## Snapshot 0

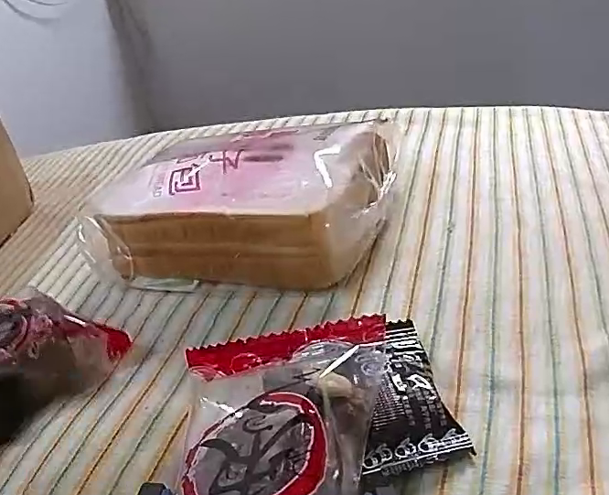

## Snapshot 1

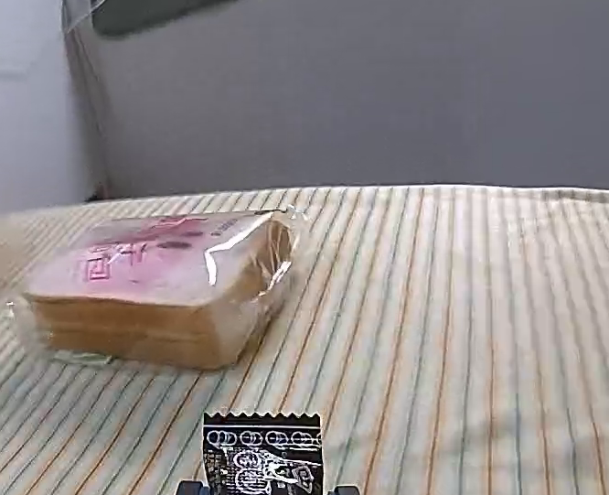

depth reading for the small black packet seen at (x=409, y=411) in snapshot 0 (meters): 0.133
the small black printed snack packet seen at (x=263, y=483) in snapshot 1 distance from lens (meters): 0.105
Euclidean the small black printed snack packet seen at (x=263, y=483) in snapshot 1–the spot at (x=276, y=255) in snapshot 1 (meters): 0.142
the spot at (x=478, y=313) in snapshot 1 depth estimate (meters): 0.225
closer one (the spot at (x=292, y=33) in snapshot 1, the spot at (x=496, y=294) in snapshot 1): spot at (x=496, y=294) in snapshot 1
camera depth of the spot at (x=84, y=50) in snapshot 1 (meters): 0.753
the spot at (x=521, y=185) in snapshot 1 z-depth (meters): 0.745
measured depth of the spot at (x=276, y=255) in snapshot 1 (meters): 0.240
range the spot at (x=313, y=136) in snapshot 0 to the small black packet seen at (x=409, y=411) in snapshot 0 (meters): 0.127
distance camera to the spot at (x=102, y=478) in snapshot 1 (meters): 0.165
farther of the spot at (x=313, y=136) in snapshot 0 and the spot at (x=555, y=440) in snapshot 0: spot at (x=313, y=136) in snapshot 0
